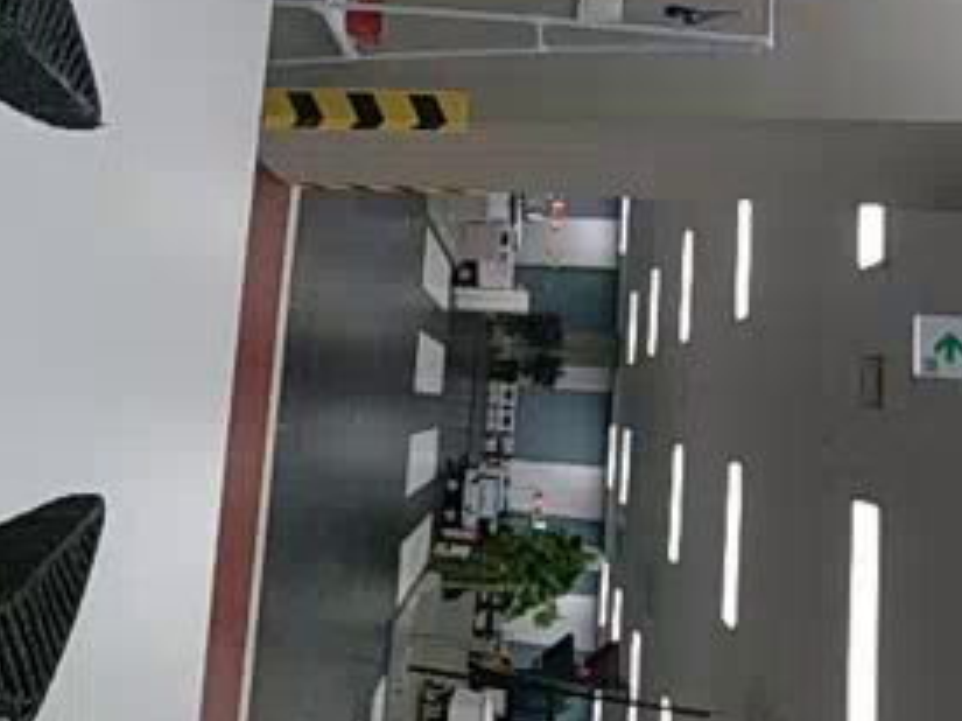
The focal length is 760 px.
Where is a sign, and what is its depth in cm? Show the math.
Pixel: (953, 355)
Edges: (951, 316), (951, 379)
Size in the image = 379 - 316 = 63 px
Real size: about 23.1 cm
Distance = focal length * real size / size in the image = 760 * 23.1 / 63 = 278.7 cm
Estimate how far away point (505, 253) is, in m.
9.377
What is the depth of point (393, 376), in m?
5.767
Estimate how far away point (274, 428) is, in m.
3.183
